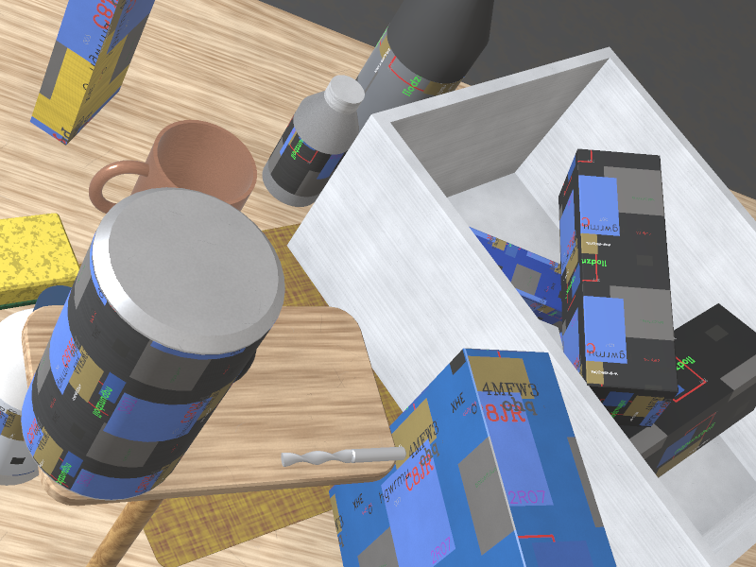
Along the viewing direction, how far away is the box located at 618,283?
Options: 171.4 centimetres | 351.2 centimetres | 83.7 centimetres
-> 83.7 centimetres
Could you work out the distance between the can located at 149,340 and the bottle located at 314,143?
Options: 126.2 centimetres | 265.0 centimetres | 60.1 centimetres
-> 60.1 centimetres
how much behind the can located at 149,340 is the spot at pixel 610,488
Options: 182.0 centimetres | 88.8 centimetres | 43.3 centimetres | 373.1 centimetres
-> 43.3 centimetres
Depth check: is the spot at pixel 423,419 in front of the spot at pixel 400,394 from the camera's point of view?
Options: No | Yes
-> Yes
